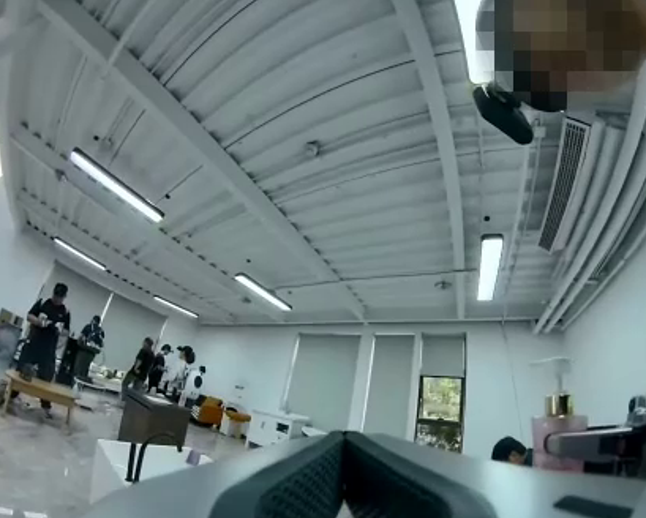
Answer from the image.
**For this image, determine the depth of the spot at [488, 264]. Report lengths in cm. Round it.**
About 201 centimetres.

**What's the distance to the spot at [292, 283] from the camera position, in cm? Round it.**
Depth: 388 centimetres.

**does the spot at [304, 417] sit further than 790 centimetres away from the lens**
no

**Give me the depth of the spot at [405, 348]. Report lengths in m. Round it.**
Around 3.82 metres.

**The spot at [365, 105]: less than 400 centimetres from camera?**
yes

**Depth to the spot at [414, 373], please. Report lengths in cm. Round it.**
It's roughly 349 centimetres from the lens.

